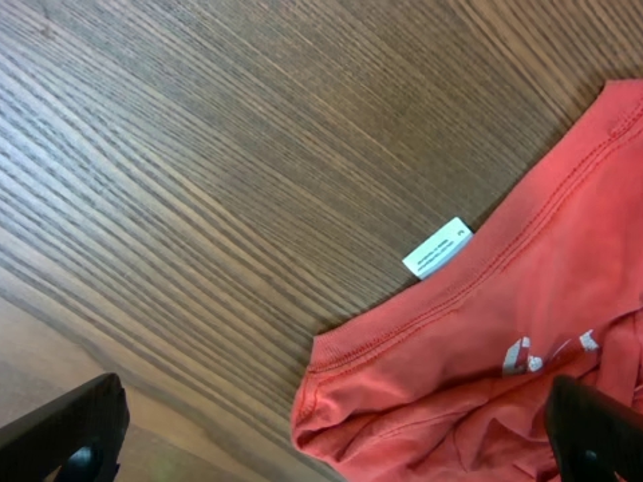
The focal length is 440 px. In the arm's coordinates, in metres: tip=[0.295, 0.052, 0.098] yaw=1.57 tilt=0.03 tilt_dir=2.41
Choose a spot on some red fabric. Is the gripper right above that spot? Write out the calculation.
Red fabric: pixel (616, 252)
Where the gripper would land: (333, 212)
Offset right in the image ≈ 0.130 m
Offset up in the image ≈ -0.016 m
Image right, in the arm's axes = (cos(yaw), sin(yaw)) = (cos(1.57), sin(1.57)) = (0.001, 1.000)
Image up, in the arm's axes = (-sin(yaw), cos(yaw)) = (-1.000, 0.001)
Move = offset right × image right + offset up × image up = 0.130 × (0.001, 1.000) + (-0.016) × (-1.000, 0.001) = (0.016, 0.130) m
Target = tip + move = (0.295, 0.052) + (0.016, 0.130) = (0.311, 0.182) m
Length of the move = √(0.016² + 0.130²) = 0.131 m
Lined up (within 0.02 m)? 0.131 ≥ 0.02, so no
